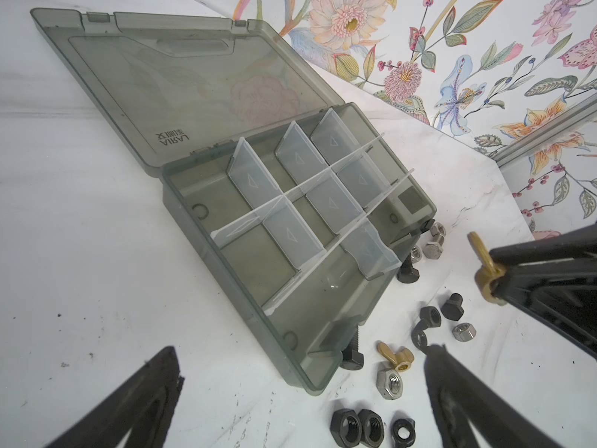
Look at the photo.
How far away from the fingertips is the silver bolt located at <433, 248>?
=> About 344 millimetres.
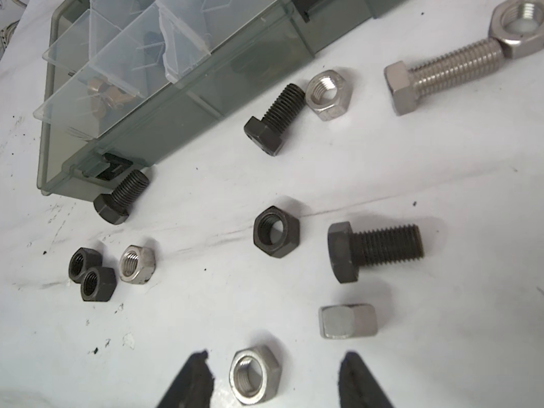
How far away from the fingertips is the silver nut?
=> About 101 millimetres.
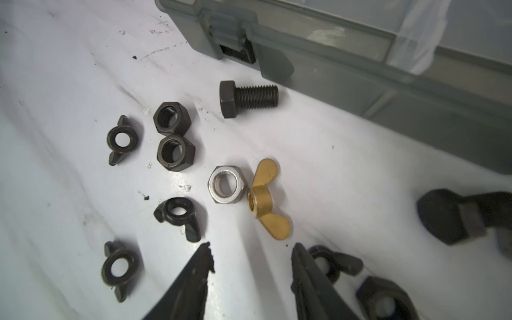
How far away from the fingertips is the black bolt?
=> About 90 millimetres.
